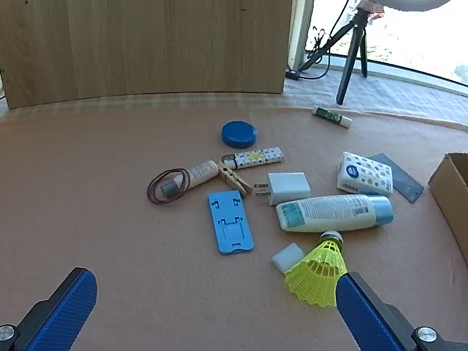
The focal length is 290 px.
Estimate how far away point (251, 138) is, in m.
0.401
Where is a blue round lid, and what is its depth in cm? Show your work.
Pixel: (240, 135)
Edges: (221, 134), (256, 134)
Span in the image = 256 - 221 = 35 px
True span ≈ 5.0 cm
Distance = focal length · true span / span in the image = 290 · 5.0 / 35 = 41.4 cm
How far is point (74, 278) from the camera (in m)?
0.093
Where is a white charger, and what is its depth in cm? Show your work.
Pixel: (284, 186)
Edges: (254, 193), (306, 181)
Span in the image = √((306 - 254)² + (193 - 181)²) = 53 px
True span ≈ 6.5 cm
Distance = focal length · true span / span in the image = 290 · 6.5 / 53 = 35.6 cm
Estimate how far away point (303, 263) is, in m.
0.251
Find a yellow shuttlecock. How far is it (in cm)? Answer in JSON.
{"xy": [313, 277], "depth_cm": 24.7}
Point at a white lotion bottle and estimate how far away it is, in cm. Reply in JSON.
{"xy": [355, 211], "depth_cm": 30.1}
